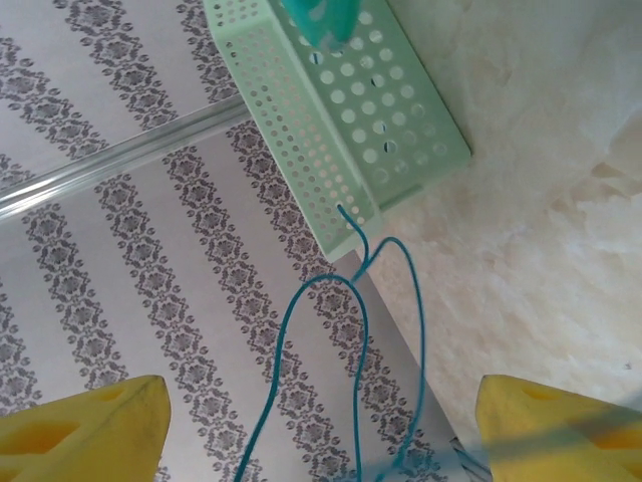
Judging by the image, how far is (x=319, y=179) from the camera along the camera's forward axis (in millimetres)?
493

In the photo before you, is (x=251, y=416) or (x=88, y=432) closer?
(x=88, y=432)

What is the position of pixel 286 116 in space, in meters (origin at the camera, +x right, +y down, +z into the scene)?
(-0.044, -0.162, 0.499)

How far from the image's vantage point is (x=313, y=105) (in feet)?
1.65

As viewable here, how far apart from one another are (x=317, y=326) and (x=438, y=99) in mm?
515

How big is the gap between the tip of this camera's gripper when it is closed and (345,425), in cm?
64.1

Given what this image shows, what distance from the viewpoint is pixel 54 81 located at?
548 millimetres

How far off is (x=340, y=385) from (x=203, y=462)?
0.26 m

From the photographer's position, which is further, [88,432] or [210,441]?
[210,441]

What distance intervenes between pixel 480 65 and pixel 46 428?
246 millimetres

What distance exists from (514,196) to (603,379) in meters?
0.13

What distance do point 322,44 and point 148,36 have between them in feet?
1.74

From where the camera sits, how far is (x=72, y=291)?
68.9 centimetres

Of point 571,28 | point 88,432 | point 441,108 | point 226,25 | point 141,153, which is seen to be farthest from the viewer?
point 141,153

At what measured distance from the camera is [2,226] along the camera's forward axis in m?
0.70

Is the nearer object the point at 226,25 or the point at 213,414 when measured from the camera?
the point at 226,25

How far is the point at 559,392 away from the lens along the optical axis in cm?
7.9

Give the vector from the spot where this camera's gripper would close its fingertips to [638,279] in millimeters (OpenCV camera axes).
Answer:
(155, -18, 98)

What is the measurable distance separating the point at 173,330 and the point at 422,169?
579 millimetres

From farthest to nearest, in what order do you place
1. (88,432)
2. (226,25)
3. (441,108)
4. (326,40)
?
(226,25)
(441,108)
(326,40)
(88,432)

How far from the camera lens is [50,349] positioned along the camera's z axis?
66.4cm

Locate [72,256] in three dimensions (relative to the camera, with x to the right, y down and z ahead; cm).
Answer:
(-44.7, 2.0, 70.3)

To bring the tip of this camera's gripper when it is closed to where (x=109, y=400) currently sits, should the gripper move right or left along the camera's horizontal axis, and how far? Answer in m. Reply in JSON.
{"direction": "left", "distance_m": 0.043}

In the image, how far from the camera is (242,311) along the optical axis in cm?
70.5

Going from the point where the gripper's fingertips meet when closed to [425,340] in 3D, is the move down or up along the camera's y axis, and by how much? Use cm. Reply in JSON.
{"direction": "down", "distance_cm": 9.7}

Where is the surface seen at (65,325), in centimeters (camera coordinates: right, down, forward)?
(-44.1, 13.9, 67.5)

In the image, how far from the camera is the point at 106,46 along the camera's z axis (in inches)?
21.11
